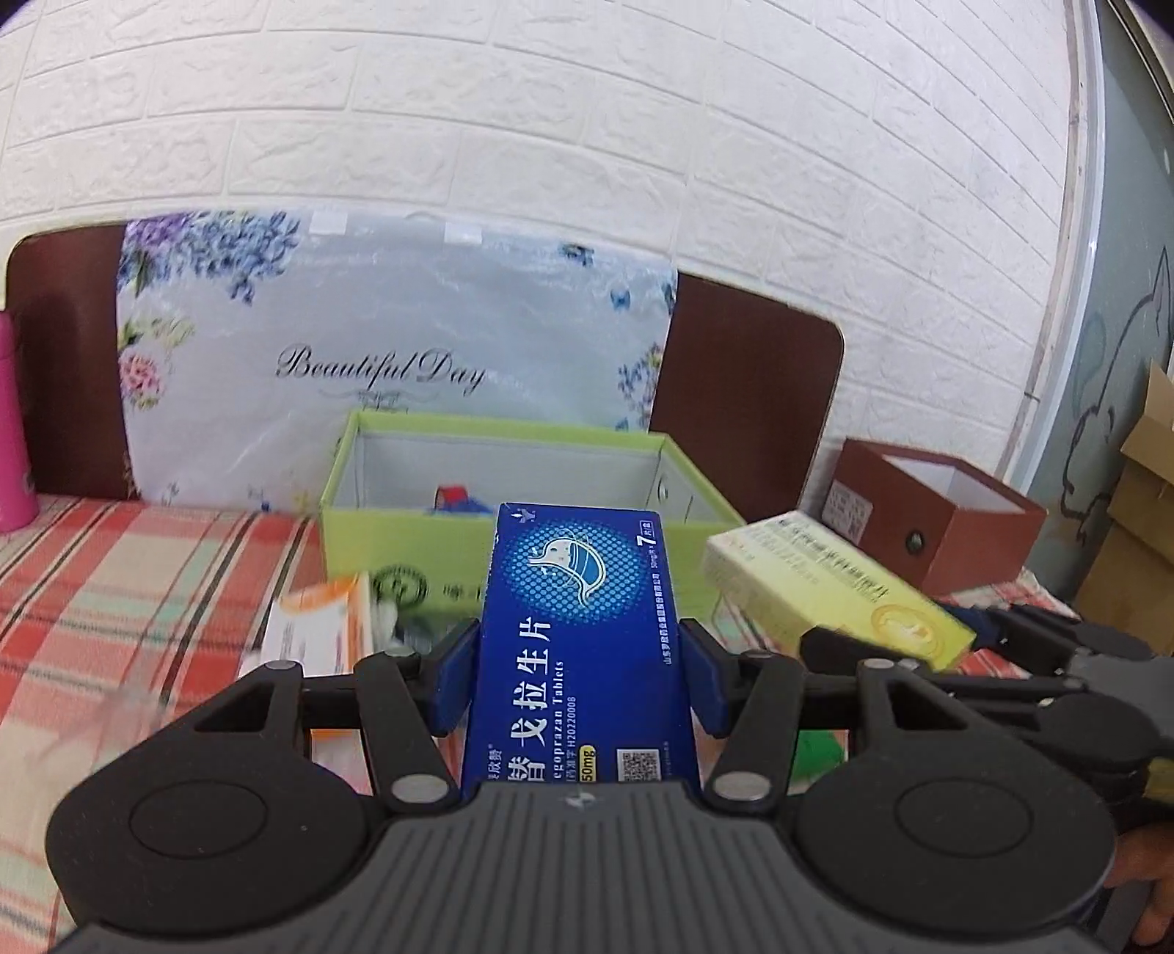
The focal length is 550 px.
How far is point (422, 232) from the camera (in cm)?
37.2
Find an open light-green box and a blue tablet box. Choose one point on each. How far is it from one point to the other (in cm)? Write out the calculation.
Open light-green box: at (507, 470), depth: about 46.9 cm
Blue tablet box: at (579, 630), depth: about 14.1 cm
Difference in the image plane: about 8.5 cm
Depth difference = 46.9 - 14.1 = 32.8 cm
Total distance = sqrt(difference in the image plane^2 + depth difference^2) = sqrt(8.5^2 + 32.8^2) = 33.9 cm
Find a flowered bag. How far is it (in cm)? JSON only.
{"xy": [382, 352], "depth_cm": 40.4}
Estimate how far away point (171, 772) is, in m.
0.05
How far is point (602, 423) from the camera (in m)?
0.48
